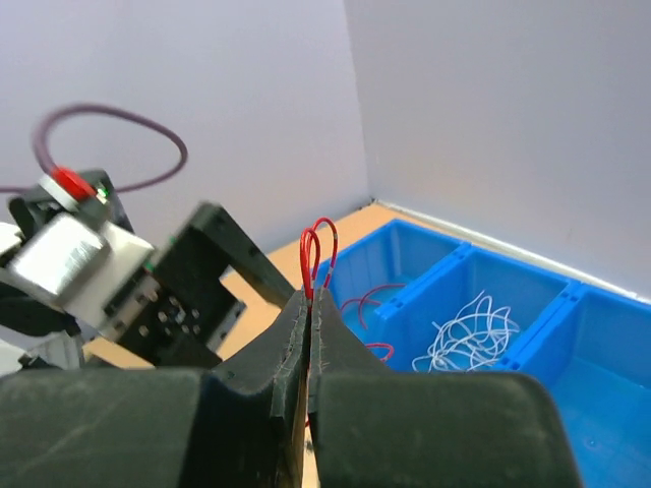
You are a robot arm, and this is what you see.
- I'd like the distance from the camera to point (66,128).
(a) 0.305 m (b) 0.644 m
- b
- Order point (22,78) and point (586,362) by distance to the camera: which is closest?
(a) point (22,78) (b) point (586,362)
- b
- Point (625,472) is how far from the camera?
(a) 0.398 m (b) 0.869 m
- a
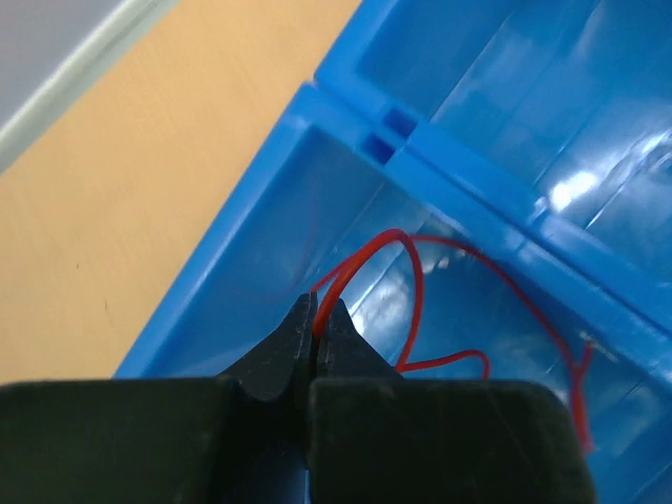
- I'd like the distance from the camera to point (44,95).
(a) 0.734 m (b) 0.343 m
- b
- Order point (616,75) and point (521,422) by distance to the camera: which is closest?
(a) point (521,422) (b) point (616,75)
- a
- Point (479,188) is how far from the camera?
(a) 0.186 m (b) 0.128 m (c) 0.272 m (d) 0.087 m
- b
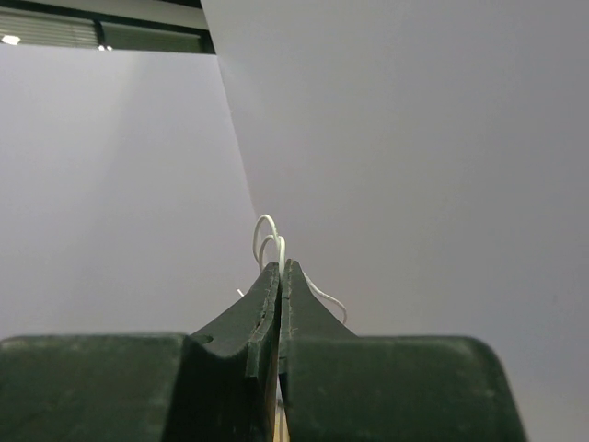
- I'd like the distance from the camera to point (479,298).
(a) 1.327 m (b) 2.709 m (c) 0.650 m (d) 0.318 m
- c
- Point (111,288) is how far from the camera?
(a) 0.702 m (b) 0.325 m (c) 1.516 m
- a
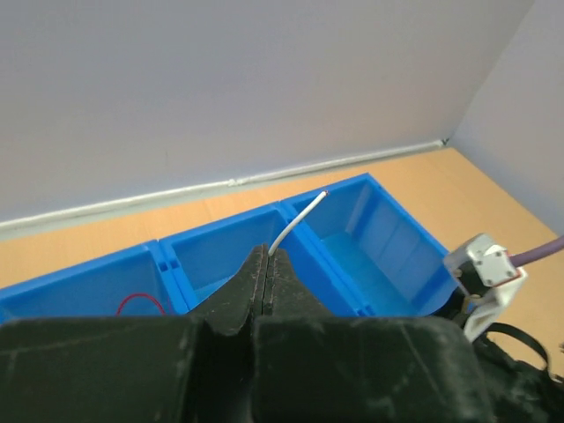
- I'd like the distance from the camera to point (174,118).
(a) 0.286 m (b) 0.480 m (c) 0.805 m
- b
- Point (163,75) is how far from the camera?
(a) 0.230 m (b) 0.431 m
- b
